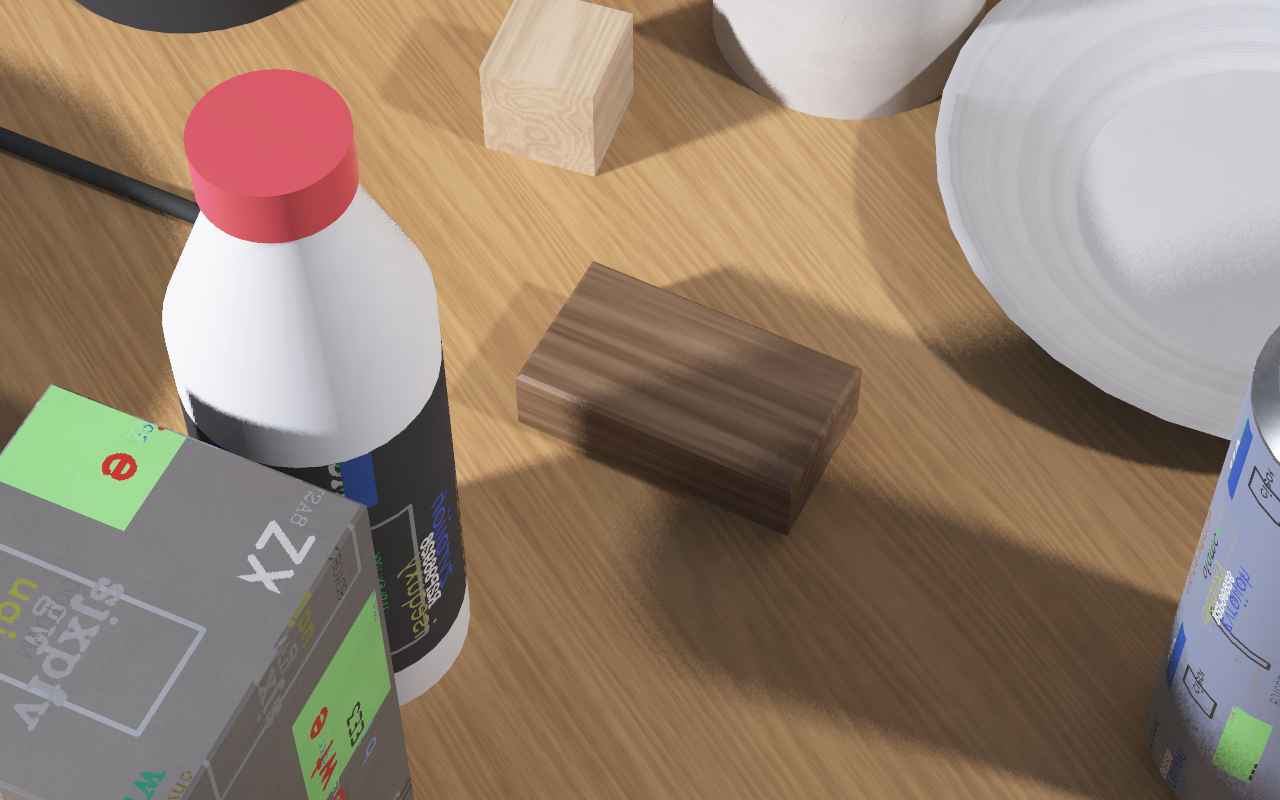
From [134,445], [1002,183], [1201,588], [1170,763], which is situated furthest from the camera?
[1002,183]

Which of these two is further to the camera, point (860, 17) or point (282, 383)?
point (860, 17)

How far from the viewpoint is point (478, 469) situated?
0.63 m

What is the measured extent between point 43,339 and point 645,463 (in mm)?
155

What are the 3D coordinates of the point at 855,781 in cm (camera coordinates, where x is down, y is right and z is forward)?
(8.4, 4.7, 57.9)

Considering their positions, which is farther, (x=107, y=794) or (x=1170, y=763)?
(x=1170, y=763)

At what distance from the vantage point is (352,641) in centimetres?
49.3

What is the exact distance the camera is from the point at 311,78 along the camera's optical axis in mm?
475

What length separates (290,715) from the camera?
0.47m

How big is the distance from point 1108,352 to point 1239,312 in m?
0.04

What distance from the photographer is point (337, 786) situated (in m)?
0.52

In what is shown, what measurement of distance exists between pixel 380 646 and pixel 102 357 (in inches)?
6.67

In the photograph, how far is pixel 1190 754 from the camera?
0.56 m

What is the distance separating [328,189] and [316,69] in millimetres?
245

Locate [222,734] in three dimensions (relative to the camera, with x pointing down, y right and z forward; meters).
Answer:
(0.057, -0.071, 0.447)

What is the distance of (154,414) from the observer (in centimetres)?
63.7

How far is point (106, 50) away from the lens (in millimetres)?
706
